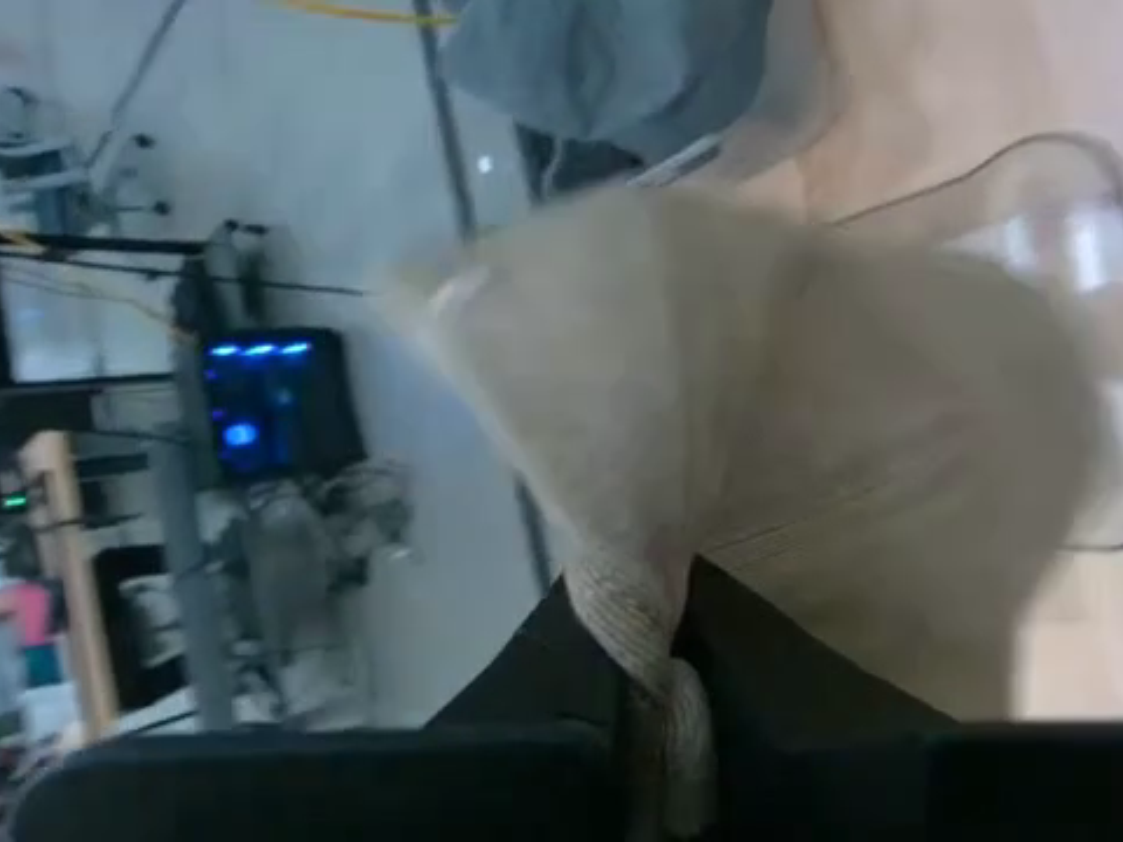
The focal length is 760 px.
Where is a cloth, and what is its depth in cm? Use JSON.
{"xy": [630, 73], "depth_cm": 42.0}
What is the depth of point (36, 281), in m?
2.778
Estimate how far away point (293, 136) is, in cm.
262.3
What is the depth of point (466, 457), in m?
2.101
